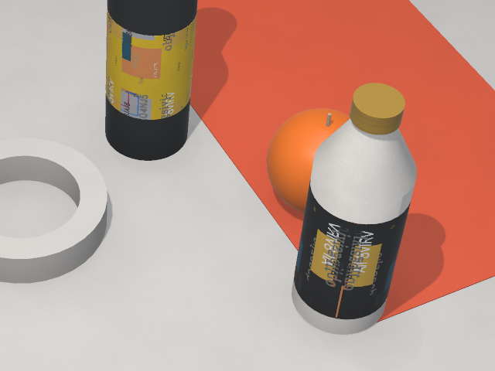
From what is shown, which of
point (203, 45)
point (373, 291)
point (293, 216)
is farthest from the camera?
point (203, 45)

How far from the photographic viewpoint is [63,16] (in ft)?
3.569

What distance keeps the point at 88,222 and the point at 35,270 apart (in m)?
0.047

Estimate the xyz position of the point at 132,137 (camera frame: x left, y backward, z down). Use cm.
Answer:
(8.1, -96.9, -3.3)

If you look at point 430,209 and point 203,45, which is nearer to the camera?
point 430,209

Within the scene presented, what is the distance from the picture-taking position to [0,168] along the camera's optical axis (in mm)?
944

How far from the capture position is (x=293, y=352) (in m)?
0.874

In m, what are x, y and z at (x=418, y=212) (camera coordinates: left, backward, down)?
(-0.120, -0.969, 0.019)

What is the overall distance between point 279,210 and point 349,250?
0.136m

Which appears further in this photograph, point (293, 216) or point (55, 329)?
point (293, 216)

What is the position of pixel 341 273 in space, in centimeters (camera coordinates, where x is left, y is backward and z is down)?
(-5.8, -84.5, 5.4)

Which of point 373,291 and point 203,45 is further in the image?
point 203,45

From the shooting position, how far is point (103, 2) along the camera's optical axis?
3.623 ft

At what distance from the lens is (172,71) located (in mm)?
929

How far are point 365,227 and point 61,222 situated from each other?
23.0cm

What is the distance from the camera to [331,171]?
0.804 meters

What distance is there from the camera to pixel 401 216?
0.823m

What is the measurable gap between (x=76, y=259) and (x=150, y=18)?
164 millimetres

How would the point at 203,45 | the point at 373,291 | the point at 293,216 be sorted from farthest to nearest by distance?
the point at 203,45 > the point at 293,216 > the point at 373,291

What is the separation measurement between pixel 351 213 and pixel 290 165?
117 millimetres

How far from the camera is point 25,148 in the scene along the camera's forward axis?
94.7cm

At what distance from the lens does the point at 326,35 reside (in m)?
1.098

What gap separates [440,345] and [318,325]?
80mm
